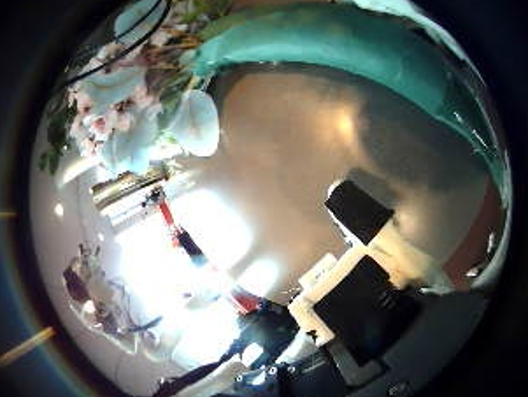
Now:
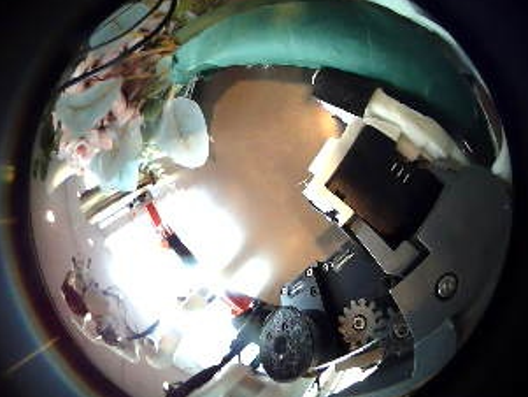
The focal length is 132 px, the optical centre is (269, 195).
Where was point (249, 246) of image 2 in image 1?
[258, 247]
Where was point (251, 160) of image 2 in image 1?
[262, 151]
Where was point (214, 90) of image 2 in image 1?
[226, 82]
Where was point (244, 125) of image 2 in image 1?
[256, 115]
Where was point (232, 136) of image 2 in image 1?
[243, 127]
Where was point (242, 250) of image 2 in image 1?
[251, 250]
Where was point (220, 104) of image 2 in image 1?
[230, 96]
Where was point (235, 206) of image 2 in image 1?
[245, 201]
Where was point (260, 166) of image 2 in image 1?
[271, 156]
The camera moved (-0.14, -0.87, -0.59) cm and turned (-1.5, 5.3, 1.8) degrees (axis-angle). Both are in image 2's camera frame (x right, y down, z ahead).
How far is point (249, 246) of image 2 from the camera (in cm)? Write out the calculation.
In image 1: (258, 247)
Lens distortion: small
With the camera's turn undone = (258, 247) rotated by (1.5, -5.3, -1.8) degrees = (247, 244)
Parallax in x = 247 - 249 = -2 px, too small to triangulate
Depth ~ 17.0 cm
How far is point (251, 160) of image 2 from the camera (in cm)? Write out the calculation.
In image 1: (262, 151)
Lens distortion: small
With the camera's turn undone = (262, 151) rotated by (1.5, -5.3, -1.8) degrees = (248, 147)
Parallax in y = 147 - 160 = -13 px
Pixels from centre = 147 - 195 = -48 px
Depth = (focal length * move down - pixels from centre * move ahead) / parallax = (132 * (-0.87) - (-48) * (-0.59)) / (-13) = (-114.84 - 28.32) / (-13) = -143.16 / (-13) = 11.0 cm
